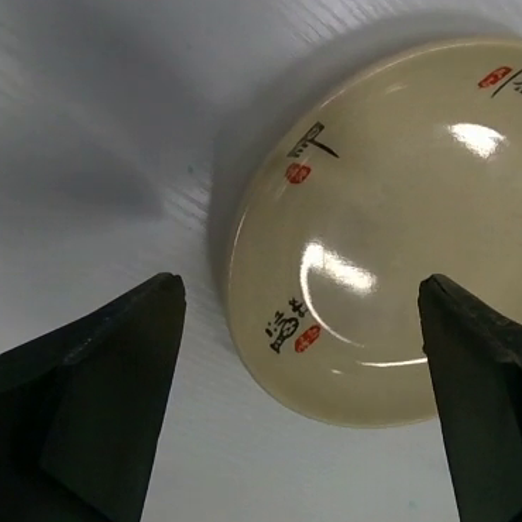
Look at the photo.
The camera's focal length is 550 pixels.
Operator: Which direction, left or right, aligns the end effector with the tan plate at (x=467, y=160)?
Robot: right
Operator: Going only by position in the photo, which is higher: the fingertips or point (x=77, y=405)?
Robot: the fingertips
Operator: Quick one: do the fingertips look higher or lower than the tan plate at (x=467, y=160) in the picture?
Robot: lower
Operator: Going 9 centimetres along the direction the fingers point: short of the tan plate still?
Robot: nope
